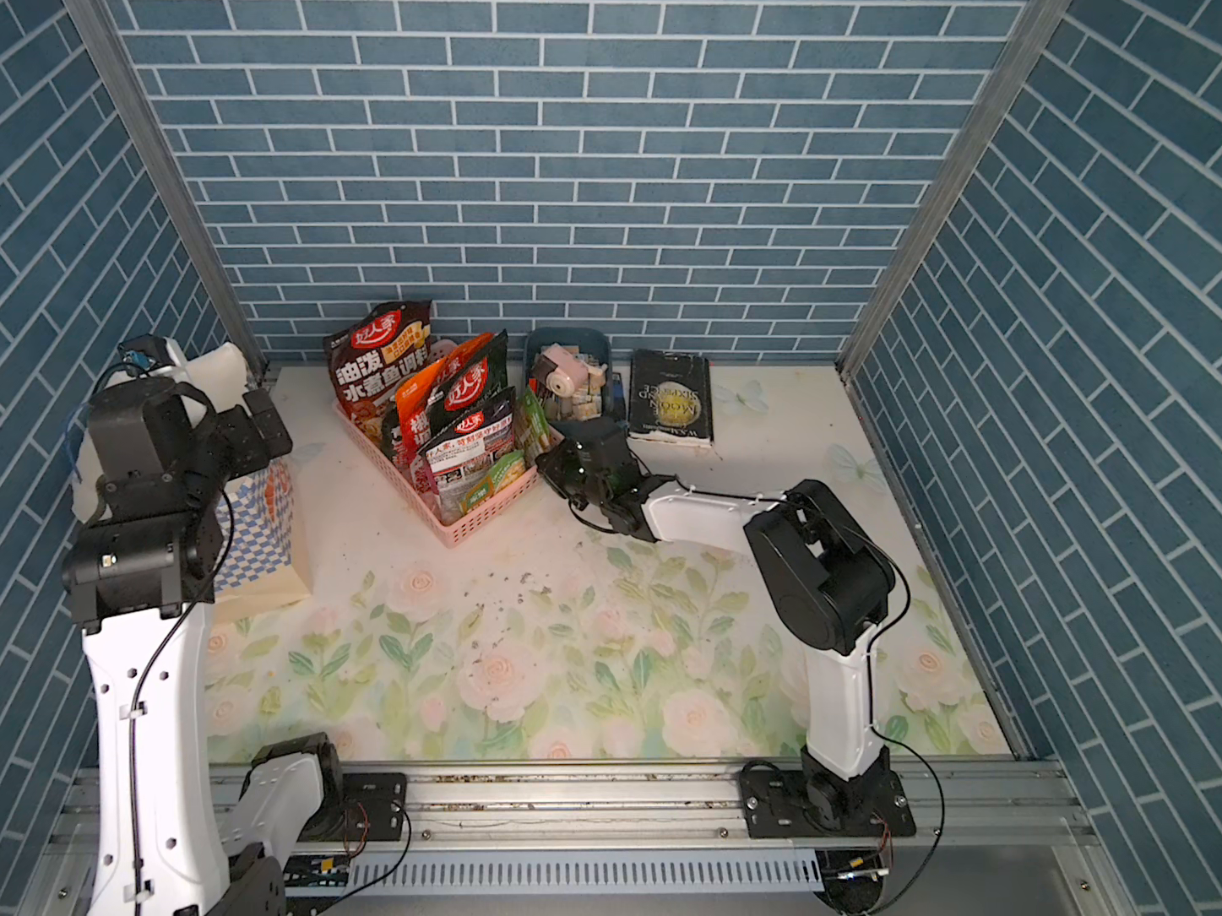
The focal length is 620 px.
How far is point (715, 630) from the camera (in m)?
0.896
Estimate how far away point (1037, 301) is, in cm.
81.5
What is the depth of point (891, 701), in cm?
84.2
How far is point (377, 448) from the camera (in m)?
0.999
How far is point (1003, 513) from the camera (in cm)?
87.8
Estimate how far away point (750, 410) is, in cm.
117.8
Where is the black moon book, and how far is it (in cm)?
(670, 392), 116.8 cm
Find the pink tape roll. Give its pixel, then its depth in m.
(569, 376), 1.113 m
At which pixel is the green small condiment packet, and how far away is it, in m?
(500, 471), 0.932 m
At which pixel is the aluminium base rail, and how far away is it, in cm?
(940, 830), 69.4 cm
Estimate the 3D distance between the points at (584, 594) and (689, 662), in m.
0.172
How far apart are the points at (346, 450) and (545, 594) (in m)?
0.443
